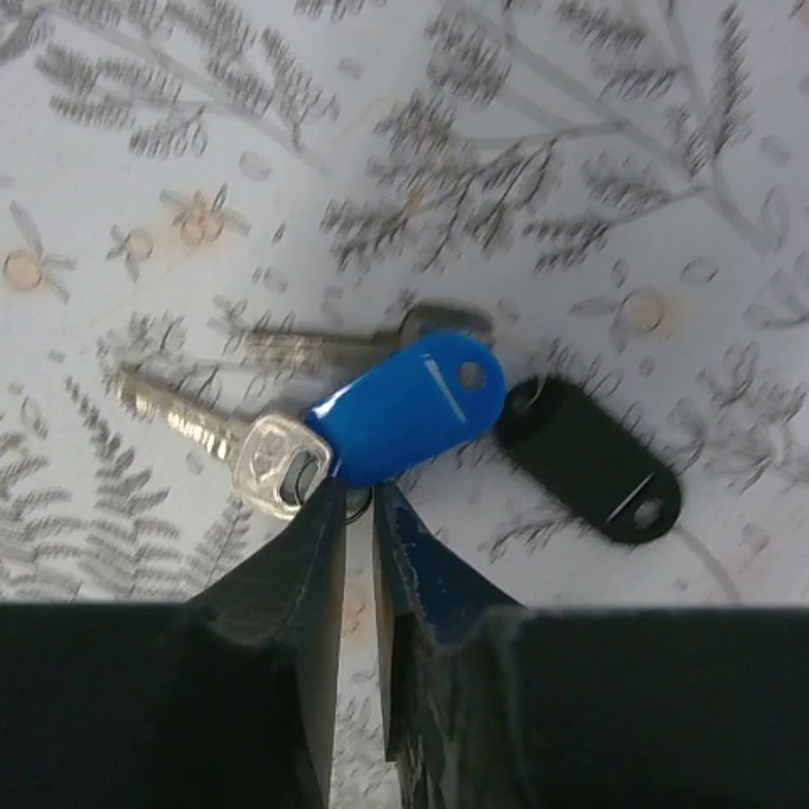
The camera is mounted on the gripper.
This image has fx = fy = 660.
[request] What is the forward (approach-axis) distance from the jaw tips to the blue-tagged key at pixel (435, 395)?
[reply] 0.005m
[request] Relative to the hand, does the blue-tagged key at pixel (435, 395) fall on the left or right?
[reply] right
